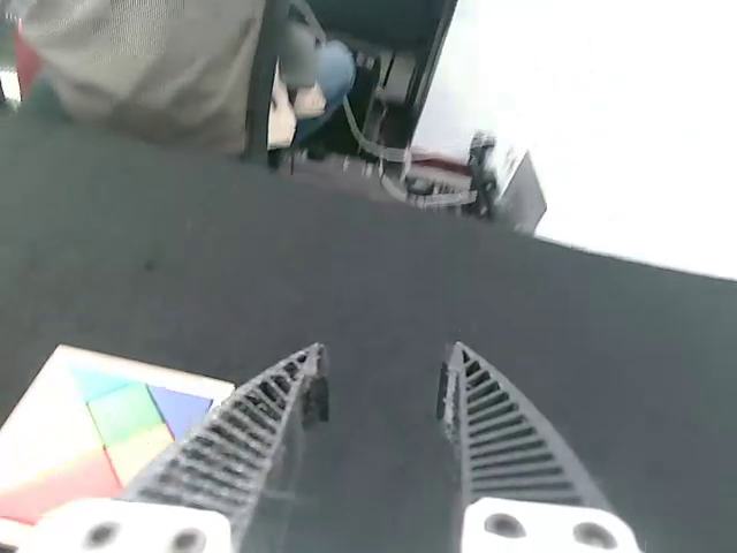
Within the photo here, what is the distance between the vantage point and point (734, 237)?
1238 millimetres

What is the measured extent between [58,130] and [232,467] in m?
0.545

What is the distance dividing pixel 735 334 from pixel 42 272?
593mm

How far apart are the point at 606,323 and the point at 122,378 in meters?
0.390

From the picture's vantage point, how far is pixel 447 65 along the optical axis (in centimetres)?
163.7

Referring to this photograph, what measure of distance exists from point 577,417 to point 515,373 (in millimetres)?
53

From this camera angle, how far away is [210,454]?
0.089 meters

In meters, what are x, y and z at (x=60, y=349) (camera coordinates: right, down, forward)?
(-0.204, 0.055, 0.355)

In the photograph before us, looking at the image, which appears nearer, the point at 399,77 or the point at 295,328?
the point at 295,328

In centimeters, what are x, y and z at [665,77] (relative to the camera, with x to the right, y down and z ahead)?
(75.9, -47.8, 131.4)

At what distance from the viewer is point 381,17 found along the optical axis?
1508mm

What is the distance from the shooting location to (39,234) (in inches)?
16.68

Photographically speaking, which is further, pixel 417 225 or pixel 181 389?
pixel 417 225

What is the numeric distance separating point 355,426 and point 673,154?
1.360 meters

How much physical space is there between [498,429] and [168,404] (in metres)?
0.294

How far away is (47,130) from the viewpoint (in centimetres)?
51.9

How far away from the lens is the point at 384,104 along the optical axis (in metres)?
1.717

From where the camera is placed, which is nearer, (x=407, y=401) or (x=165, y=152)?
(x=407, y=401)

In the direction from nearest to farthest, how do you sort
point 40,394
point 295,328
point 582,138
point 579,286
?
1. point 40,394
2. point 295,328
3. point 579,286
4. point 582,138

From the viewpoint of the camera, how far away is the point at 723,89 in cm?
124.1

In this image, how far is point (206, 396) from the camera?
34.9cm

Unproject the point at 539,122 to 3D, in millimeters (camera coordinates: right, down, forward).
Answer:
(531, -436, 1571)

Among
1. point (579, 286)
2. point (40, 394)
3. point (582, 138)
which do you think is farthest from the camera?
point (582, 138)
